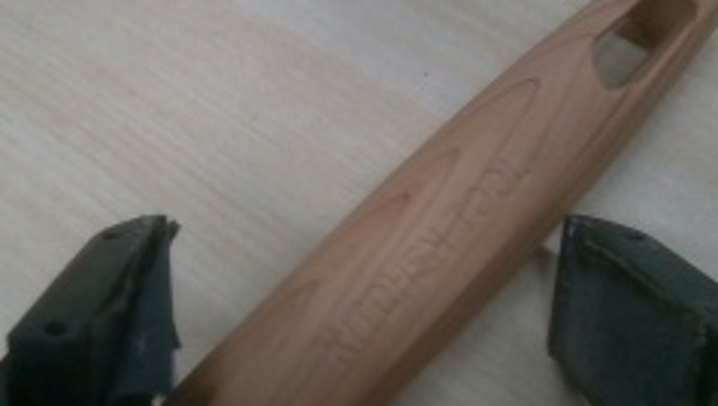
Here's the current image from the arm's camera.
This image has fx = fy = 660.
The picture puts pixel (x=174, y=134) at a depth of 127 mm.
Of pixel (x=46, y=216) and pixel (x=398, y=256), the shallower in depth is pixel (x=398, y=256).
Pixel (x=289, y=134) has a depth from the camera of 125 mm.
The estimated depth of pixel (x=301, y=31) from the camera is 130 mm.
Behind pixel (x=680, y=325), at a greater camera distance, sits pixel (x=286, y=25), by 62 mm.
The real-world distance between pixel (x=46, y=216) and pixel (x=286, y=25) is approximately 61 mm.
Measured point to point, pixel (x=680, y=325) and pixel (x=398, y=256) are 43 mm apart.
